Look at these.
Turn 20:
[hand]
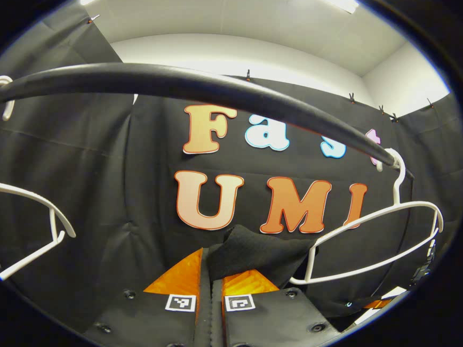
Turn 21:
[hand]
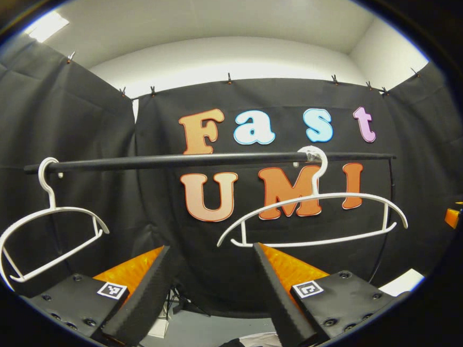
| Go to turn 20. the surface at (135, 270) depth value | 0.665 metres |
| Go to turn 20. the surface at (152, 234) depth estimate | 0.787 metres |
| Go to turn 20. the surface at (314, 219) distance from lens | 0.775 metres |
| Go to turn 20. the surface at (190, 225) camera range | 0.777 metres |
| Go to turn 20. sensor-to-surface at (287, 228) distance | 0.778 metres |
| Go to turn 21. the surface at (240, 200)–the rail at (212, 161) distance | 0.705 metres |
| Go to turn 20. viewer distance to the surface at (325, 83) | 1.044 metres |
